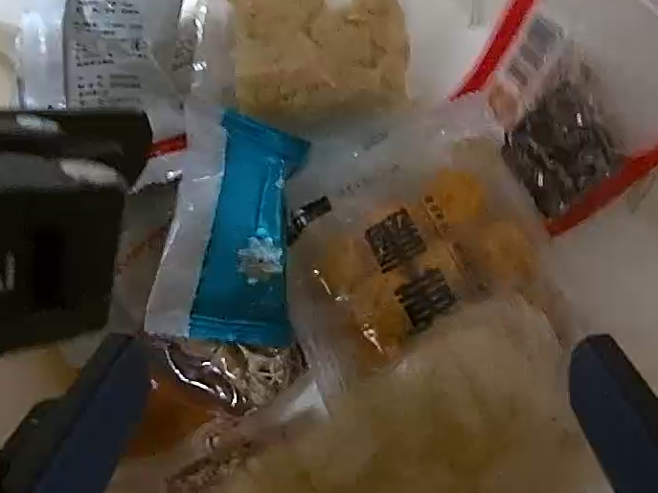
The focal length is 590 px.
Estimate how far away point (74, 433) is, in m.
0.07
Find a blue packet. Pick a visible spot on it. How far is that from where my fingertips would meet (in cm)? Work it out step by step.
Where the fingertips would meet: pixel (363, 338), depth ≈ 12.9 cm
Blue packet: pixel (220, 286), depth ≈ 17.6 cm
Ahead = object depth − fingertip depth = 17.6 − 12.9 = 4.7 cm
Right of the fingertips ≈ -4.4 cm
Down from the fingertips ≈ -0.3 cm
Total distance = √(ahead² + right² + down²) = √(4.7² + (-4.4)² + (-0.3)²) = 6.4 cm
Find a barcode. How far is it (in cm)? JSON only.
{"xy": [545, 35], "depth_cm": 21.5}
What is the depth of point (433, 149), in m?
0.21
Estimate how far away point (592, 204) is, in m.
0.20
